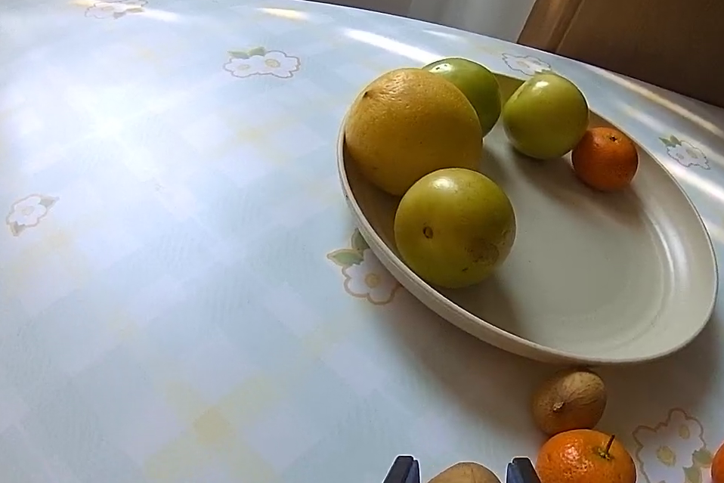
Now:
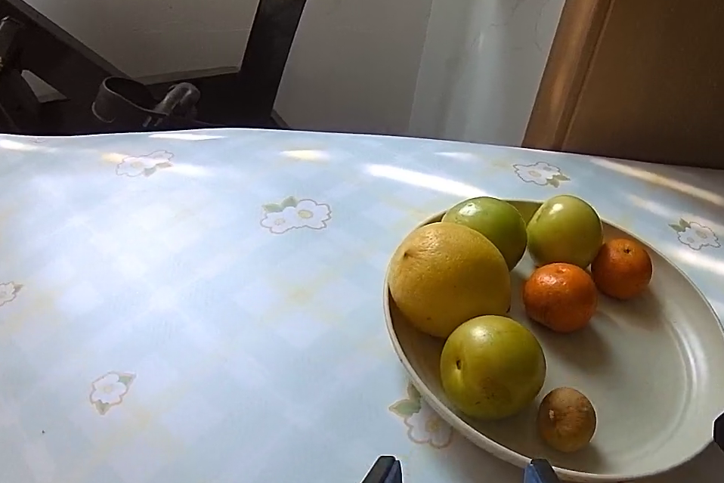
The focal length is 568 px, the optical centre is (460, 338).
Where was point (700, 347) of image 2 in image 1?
[682, 251]
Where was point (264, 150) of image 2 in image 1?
[242, 5]
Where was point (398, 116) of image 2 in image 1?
hidden
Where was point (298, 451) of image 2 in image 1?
[217, 288]
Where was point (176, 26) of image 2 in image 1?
out of view
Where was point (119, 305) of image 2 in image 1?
[58, 132]
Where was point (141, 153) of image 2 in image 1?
out of view
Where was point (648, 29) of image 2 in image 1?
out of view
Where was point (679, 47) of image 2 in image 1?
out of view
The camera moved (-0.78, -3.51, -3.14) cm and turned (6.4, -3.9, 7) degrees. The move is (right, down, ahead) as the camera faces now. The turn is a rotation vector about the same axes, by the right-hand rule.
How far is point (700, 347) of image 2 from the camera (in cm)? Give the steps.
Same point in image 1: (682, 251)
Lens distortion: too large to triangulate
Estimated depth ≈ 31.4 cm
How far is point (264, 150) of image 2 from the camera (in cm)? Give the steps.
Same point in image 1: (242, 5)
Lens distortion: too large to triangulate
Estimated depth ≈ 39.3 cm
